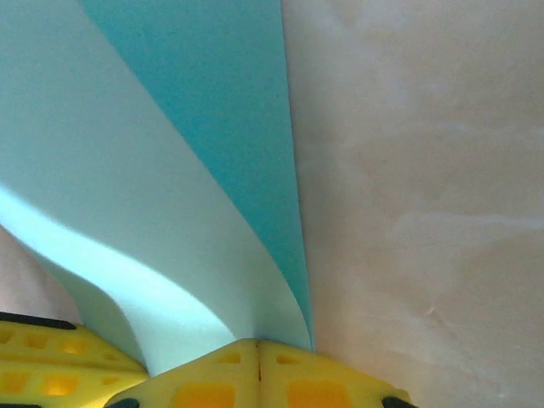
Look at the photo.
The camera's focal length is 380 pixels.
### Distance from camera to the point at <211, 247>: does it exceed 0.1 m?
no

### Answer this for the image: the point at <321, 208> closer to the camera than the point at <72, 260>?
yes

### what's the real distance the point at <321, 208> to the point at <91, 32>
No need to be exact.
0.06 m

